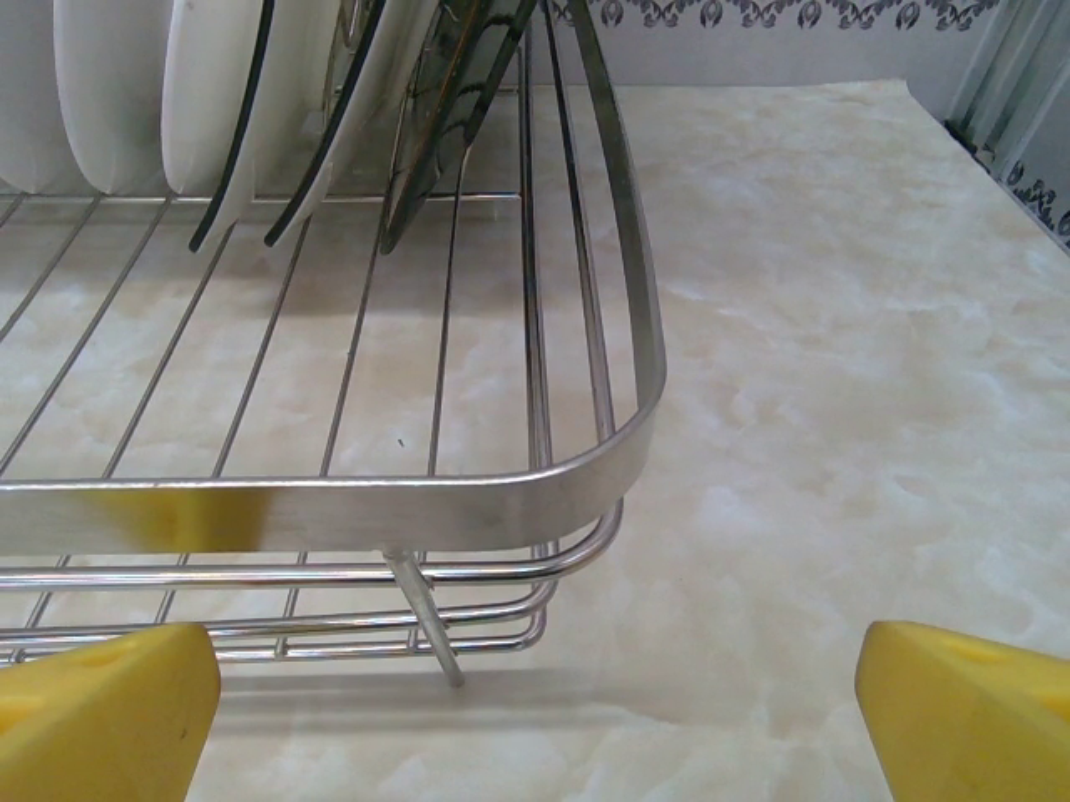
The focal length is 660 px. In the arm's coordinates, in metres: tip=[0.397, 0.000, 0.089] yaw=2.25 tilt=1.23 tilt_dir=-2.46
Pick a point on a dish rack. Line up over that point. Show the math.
Dish rack: at (537, 510)
Where the gripper would land: (539, 656)
Error right in the picture: about 0.000 m
Error up in the picture: about 0.004 m
Picture right, in the arm's axes = (cos(yaw), sin(yaw)) = (cos(2.25), sin(2.25)) = (-0.628, 0.778)
Picture up, in the arm's axes = (-sin(yaw), cos(yaw)) = (-0.778, -0.628)
Move = error right * picture right + error up * picture up = 0.000 * (-0.628, 0.778) + 0.004 * (-0.778, -0.628) = (-0.003, -0.003) m
Target = tip + move = (0.397, 0.000) + (-0.003, -0.003) = (0.394, -0.003) m
Distance to move = sqrt((-0.003)^2 + (-0.003)^2) = 0.004 m
Lined up already (within 0.02 m)? 0.004 < 0.02, so yes
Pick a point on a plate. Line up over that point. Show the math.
Plate: at (109, 40)
Where the gripper would land: (539, 656)
Error right in the picture: about -0.138 m
Error up in the picture: about 0.195 m
Picture right, in the arm's axes = (cos(yaw), sin(yaw)) = (cos(2.25), sin(2.25)) = (-0.628, 0.778)
Picture up, in the arm's axes = (-sin(yaw), cos(yaw)) = (-0.778, -0.628)
Move = error right * picture right + error up * picture up = -0.138 * (-0.628, 0.778) + 0.195 * (-0.778, -0.628) = (-0.065, -0.230) m
Target = tip + move = (0.397, 0.000) + (-0.065, -0.230) = (0.332, -0.230) m
Distance to move = sqrt((-0.065)^2 + (-0.230)^2) = 0.239 m
Lined up already (within 0.02 m)? 0.239 >= 0.02, so no
